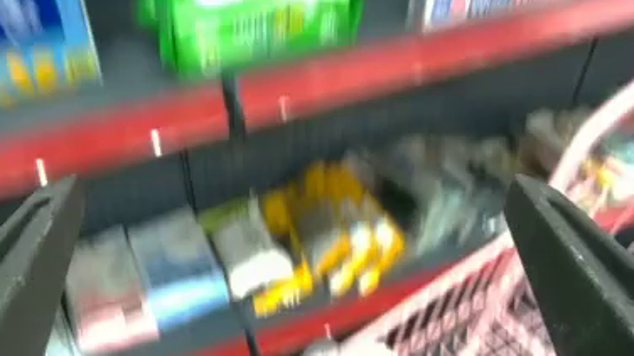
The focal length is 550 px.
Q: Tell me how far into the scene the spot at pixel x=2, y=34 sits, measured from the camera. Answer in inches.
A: About 18.8 inches.
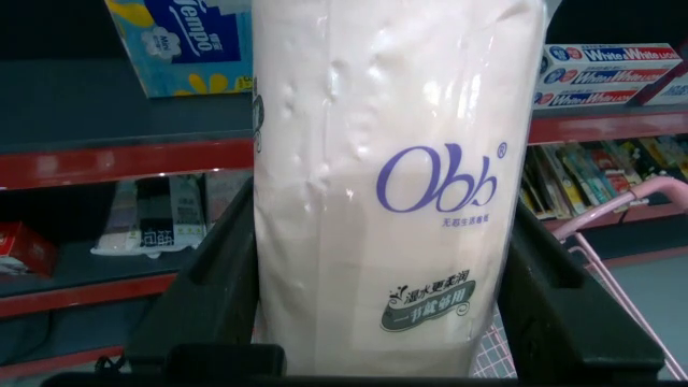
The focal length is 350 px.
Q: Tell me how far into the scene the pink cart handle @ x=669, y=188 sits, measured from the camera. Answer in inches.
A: About 20.8 inches.
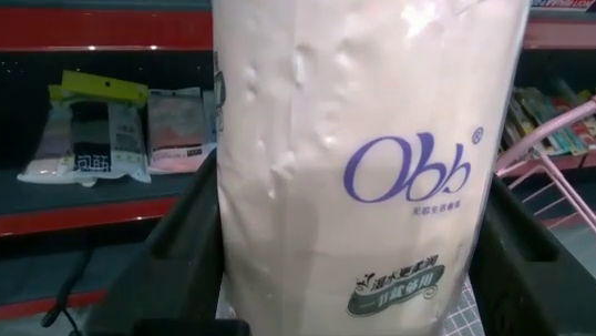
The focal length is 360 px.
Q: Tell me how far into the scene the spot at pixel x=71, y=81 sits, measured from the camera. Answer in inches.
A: About 28.3 inches.
